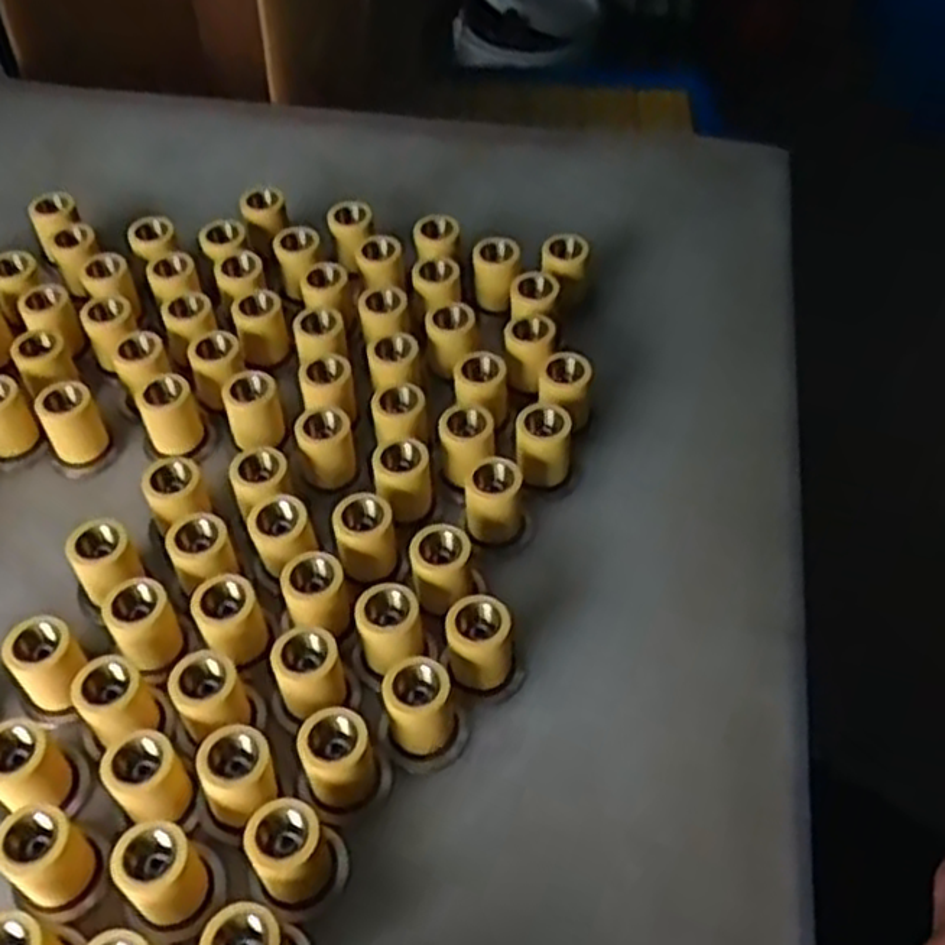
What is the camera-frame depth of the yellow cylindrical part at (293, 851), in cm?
30.3
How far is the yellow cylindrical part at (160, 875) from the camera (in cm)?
29.9
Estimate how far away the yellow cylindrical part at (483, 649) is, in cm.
34.9
